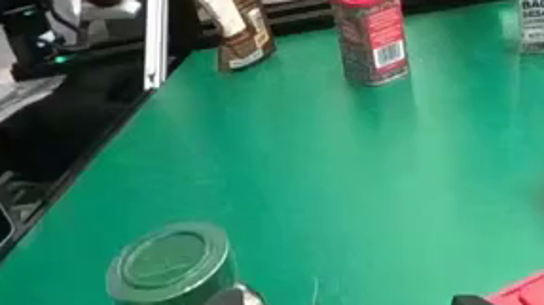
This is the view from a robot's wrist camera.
**Which is nearer in depth, the spot at <59, 283> or the spot at <400, 135>?**
The spot at <59, 283> is closer.

**I'm trying to figure out how much farther back the spot at <162, 38> is than the spot at <218, 281>. Any idea?**
The spot at <162, 38> sits 557 millimetres further back.

**Is it the spot at <495, 8> or the spot at <491, 197> that's farther from the camera?**
The spot at <495, 8>, it's more distant.

**How far is the spot at <162, 105> from where the picture was taken?**
I'd say 682 millimetres.

